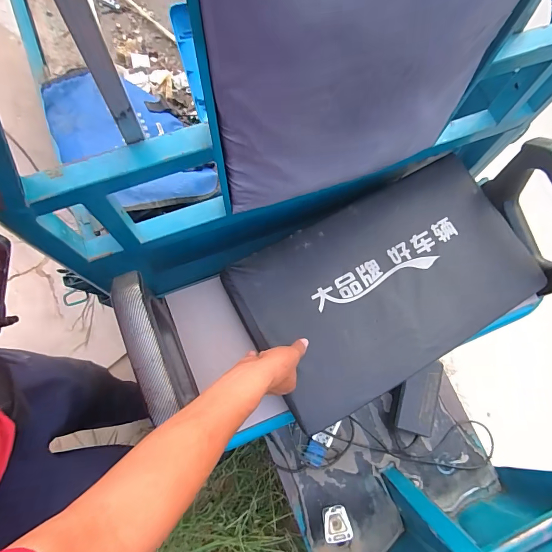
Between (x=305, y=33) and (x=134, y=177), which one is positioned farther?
(x=134, y=177)

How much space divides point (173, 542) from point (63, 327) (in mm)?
911

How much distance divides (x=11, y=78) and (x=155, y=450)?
8.166 ft

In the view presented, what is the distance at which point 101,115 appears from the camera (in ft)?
2.26

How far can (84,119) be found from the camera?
67.1cm

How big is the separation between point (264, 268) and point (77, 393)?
466mm

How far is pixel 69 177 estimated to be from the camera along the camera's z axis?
0.44 meters

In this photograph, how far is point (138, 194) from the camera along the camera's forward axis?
63.6 centimetres

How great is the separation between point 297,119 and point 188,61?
559 millimetres

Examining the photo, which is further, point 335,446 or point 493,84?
point 335,446

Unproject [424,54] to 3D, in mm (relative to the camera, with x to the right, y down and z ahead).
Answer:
(177, -257, 433)

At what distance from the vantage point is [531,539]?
67.1 centimetres

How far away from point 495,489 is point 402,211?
90.6 cm

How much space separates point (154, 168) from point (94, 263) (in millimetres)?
237

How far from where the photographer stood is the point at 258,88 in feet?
1.27

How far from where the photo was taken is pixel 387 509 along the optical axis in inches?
36.85

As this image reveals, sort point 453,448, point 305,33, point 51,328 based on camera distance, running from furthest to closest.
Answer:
point 51,328, point 453,448, point 305,33

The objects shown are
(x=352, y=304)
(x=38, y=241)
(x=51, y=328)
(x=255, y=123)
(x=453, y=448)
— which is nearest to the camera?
(x=255, y=123)

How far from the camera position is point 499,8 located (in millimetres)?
424

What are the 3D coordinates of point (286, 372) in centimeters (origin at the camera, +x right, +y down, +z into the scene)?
(1.6, 14.2, 49.3)

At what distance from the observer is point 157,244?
632mm

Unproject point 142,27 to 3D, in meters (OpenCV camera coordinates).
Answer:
(-0.432, -0.796, 1.209)
